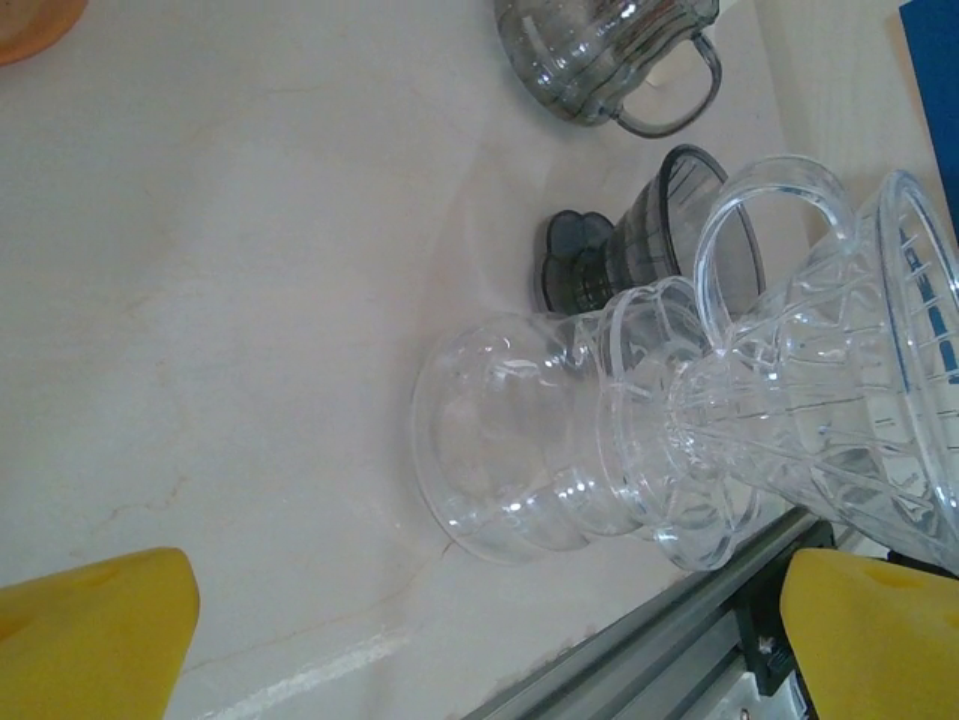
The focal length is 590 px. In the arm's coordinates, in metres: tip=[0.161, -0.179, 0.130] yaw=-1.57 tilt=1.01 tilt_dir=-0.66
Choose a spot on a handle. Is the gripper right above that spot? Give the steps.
Handle: pixel (634, 126)
Where the gripper would land: (208, 558)
Error right in the picture: about 0.219 m
Error up in the picture: about 0.250 m
Picture right, in the arm's axes = (cos(yaw), sin(yaw)) = (cos(-1.57), sin(-1.57)) = (0.001, -1.000)
Picture up, in the arm's axes = (-sin(yaw), cos(yaw)) = (1.000, 0.001)
Move = error right * picture right + error up * picture up = 0.219 * (0.001, -1.000) + 0.250 * (1.000, 0.001) = (0.250, -0.219) m
Target = tip + move = (0.161, -0.179) + (0.250, -0.219) = (0.411, -0.398) m
Distance to move = sqrt(0.250^2 + (-0.219)^2) = 0.332 m
Lined up (within 0.02 m)? 0.332 >= 0.02, so no
